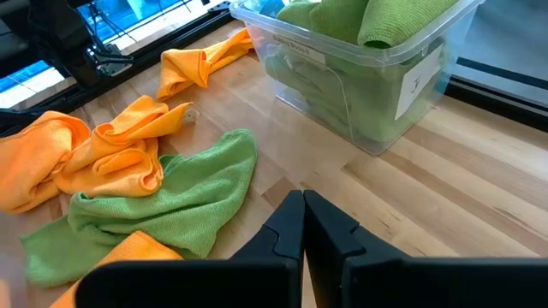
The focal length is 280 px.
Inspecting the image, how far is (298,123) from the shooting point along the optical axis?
40.5cm

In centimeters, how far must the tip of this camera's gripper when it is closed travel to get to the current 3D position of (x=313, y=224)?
2.6

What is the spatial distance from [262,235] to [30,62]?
1057 millimetres

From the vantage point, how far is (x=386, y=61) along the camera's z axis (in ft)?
0.707

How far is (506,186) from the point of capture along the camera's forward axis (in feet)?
0.916

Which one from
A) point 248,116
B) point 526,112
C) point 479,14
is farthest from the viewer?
point 479,14

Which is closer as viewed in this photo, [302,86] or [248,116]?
[302,86]

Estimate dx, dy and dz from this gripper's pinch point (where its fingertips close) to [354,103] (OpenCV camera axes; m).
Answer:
(0.068, -0.074, 0.186)

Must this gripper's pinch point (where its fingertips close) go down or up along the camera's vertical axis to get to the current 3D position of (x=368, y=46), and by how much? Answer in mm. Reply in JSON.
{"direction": "up", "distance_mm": 111}

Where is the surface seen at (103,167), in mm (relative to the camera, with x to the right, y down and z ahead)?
(-249, 17, 389)

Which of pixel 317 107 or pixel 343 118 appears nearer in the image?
pixel 343 118

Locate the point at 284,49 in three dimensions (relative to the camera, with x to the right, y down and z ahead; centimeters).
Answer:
(0.5, -12.6, 32.9)

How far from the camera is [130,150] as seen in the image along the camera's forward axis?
39.8cm

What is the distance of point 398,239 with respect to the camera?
269mm

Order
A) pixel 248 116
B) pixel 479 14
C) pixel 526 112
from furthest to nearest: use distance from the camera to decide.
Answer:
pixel 479 14 > pixel 248 116 > pixel 526 112

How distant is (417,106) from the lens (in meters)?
0.323

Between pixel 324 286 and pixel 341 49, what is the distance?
207 mm

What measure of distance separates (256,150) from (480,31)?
219.0cm

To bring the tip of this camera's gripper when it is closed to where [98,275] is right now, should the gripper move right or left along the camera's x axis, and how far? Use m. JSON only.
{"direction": "left", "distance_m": 0.033}

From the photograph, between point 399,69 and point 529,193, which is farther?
point 529,193

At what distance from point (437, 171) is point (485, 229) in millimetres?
74

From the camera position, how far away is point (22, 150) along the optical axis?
40.0cm

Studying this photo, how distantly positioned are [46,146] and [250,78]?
0.334 meters

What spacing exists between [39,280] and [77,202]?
0.323 ft

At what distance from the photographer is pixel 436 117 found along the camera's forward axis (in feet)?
1.168

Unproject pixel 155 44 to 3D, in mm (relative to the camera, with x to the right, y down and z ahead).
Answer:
(-298, -264, 661)

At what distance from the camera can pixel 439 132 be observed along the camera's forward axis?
34.0cm
